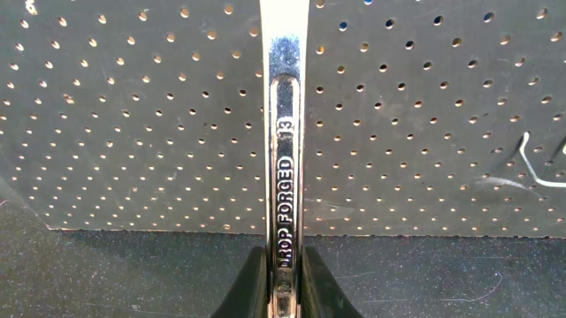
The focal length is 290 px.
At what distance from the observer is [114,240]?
0.30m

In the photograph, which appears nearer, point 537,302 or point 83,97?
point 83,97

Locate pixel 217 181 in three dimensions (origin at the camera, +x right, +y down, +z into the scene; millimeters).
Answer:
(-51, 19, 250)

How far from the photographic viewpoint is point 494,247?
0.26 m

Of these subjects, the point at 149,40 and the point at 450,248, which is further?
the point at 450,248

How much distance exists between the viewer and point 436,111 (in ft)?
0.63

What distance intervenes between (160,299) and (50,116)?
180 mm

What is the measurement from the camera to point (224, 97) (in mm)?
198

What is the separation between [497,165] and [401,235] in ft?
0.34

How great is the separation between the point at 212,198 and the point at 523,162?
25.1cm

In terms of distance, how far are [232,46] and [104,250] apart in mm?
256

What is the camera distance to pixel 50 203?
11.46 inches

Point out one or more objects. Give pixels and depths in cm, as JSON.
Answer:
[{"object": "shiny chrome combination wrench", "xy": [285, 132], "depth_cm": 7.8}]

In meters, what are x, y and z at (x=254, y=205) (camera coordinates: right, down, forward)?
(-0.021, 0.042, 0.266)

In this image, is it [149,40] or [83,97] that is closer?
[149,40]

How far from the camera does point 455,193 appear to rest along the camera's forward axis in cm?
23.7

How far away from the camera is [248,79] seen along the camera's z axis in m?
0.19

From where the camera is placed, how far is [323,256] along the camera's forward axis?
0.27 m
